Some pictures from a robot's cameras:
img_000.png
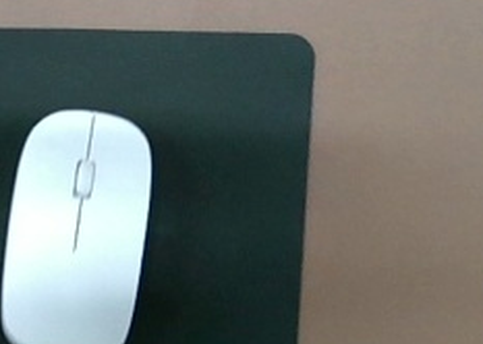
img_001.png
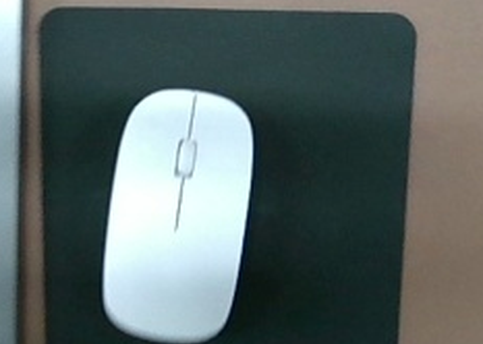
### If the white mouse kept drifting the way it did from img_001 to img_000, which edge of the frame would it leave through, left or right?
left

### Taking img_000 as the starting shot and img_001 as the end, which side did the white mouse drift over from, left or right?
left

